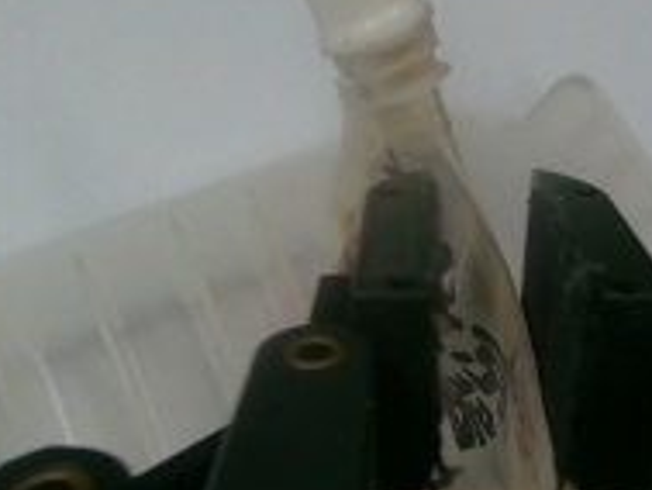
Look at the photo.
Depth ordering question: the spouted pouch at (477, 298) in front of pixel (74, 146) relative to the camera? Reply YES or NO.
YES

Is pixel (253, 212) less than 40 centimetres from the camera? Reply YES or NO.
YES

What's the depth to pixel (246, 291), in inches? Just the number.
10.4

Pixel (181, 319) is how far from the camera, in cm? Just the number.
25.9

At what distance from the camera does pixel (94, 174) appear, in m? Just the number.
0.277

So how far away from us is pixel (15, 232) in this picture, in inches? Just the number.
10.5

